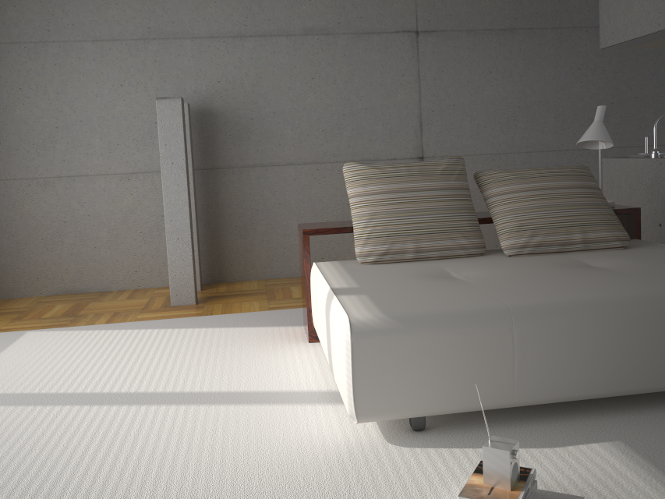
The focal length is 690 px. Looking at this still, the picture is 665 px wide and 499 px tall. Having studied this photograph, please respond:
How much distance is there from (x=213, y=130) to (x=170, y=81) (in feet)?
1.94

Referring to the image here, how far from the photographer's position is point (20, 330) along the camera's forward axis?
16.9 feet

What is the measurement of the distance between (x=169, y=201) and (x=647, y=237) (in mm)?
3827

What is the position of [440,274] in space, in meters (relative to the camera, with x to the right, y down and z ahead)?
(0.57, 0.13, 3.64)

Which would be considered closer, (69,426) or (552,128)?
(69,426)

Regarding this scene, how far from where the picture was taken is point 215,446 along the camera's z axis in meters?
2.90

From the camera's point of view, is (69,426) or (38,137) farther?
(38,137)

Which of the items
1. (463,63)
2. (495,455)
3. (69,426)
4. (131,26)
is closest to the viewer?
(495,455)

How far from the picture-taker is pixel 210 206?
6.55 meters

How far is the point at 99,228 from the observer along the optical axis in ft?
21.2

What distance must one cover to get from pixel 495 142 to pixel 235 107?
101 inches

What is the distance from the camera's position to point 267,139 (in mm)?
6529

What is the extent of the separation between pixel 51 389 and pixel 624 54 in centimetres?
606

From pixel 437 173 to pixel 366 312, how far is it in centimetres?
164

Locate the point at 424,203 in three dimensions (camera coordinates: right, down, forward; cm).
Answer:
(55, -28, 410)

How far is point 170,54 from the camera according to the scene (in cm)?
632

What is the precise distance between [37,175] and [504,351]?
499 cm

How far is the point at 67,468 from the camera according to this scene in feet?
9.09

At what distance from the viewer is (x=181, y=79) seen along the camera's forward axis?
636 cm

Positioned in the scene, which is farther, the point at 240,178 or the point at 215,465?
the point at 240,178

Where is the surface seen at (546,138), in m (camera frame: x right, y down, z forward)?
(2.15, -1.12, 6.86)

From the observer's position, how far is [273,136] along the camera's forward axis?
6532 millimetres

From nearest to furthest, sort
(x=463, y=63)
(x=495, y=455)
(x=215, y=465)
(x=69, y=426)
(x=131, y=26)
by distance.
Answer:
1. (x=495, y=455)
2. (x=215, y=465)
3. (x=69, y=426)
4. (x=131, y=26)
5. (x=463, y=63)
